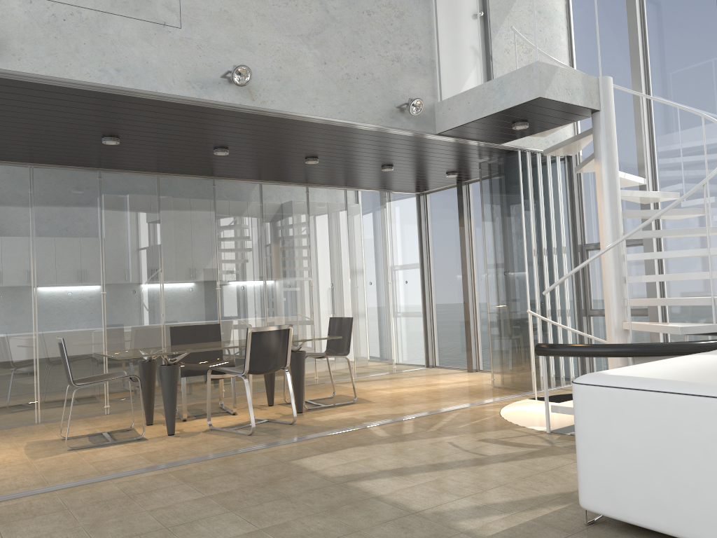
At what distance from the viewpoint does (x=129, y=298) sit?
6.98m

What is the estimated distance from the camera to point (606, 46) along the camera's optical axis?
7.10m

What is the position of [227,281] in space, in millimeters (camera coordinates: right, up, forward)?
(-1612, -160, 7667)

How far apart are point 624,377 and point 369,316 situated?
6.19 meters

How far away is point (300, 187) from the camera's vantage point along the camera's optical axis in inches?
329

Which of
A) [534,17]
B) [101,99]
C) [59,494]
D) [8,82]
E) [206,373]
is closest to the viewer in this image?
[59,494]

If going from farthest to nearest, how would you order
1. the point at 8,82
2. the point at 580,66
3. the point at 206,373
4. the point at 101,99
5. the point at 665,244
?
1. the point at 580,66
2. the point at 665,244
3. the point at 206,373
4. the point at 101,99
5. the point at 8,82

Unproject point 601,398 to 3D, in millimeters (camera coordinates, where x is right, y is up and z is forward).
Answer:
(1102, -585, 2814)

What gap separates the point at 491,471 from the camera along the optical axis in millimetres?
3920

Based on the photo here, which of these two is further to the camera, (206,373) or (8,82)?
(206,373)

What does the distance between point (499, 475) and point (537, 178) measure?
4127 millimetres

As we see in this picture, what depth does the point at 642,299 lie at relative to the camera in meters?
5.30

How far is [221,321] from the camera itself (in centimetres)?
757

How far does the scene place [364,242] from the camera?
8944 mm

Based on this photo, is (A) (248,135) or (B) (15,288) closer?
(A) (248,135)

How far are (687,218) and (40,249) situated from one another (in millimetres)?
6733

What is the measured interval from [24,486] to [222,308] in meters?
3.66

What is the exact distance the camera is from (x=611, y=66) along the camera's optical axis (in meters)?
7.04

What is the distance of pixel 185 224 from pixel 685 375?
5.75 metres

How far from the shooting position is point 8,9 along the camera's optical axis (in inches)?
157

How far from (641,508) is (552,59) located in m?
5.24

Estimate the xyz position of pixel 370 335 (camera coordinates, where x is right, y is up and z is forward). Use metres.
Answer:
(0.17, -0.96, 8.89)

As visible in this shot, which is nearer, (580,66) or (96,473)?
(96,473)
